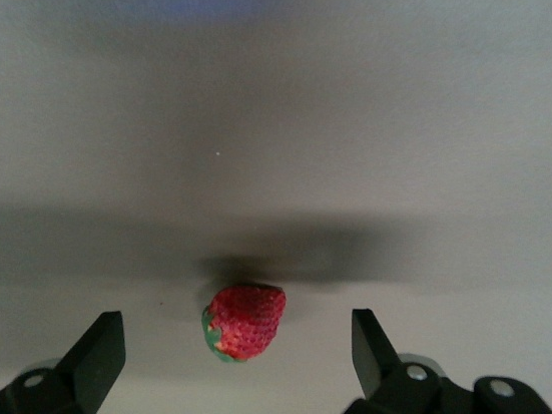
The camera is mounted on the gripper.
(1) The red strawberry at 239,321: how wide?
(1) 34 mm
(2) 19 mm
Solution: (1)
